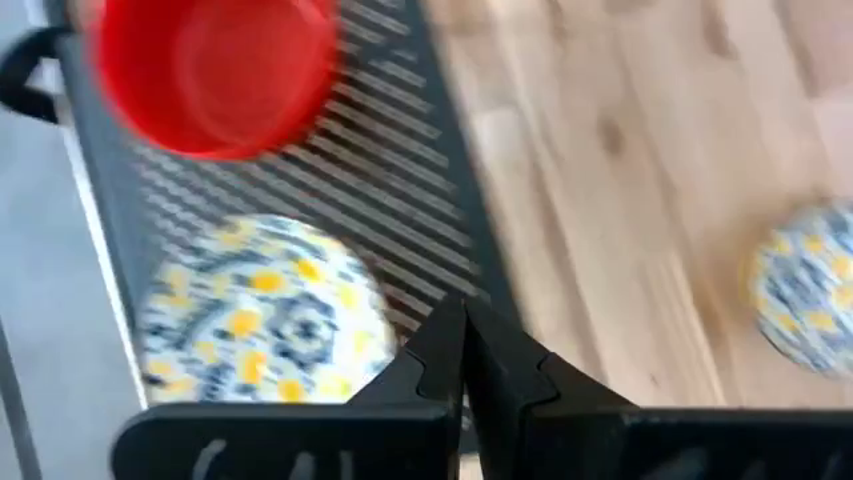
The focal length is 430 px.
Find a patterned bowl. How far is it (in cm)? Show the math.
Pixel: (801, 272)
Edge pixels: (801, 215), (801, 363)
Size in pixels = 363 - 215 = 148 px
True size ≈ 11.9 cm
Depth = focal length × true size / size in pixels = 430 × 11.9 / 148 = 34.6 cm
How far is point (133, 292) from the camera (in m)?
0.432
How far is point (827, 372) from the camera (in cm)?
32.4
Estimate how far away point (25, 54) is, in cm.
42.5
